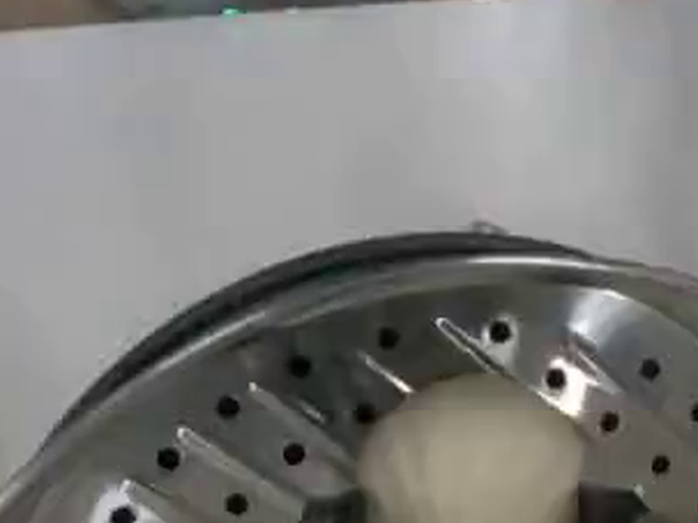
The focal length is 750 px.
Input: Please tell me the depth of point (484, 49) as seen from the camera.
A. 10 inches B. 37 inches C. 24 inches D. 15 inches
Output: D
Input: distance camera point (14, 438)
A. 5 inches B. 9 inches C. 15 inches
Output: C
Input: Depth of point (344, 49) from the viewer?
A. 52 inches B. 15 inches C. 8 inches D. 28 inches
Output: B
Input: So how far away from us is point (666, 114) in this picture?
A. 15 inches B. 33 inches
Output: A
